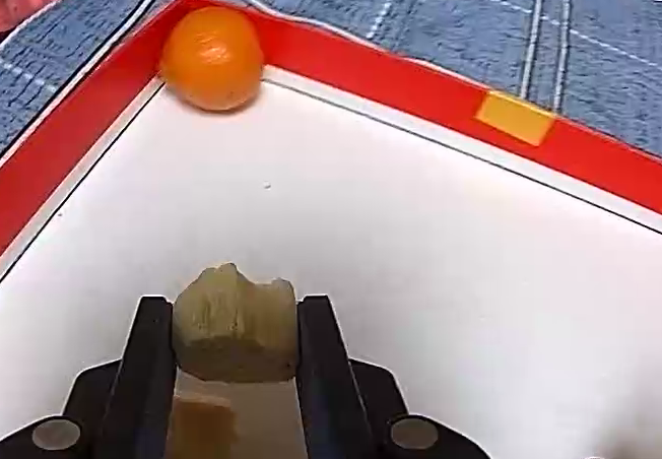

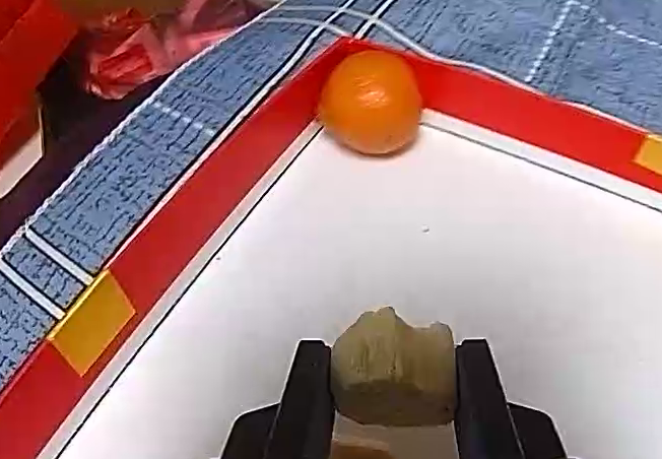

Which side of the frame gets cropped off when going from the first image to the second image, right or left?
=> right
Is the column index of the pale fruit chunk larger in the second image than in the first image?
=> yes
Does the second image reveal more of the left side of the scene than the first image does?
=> yes
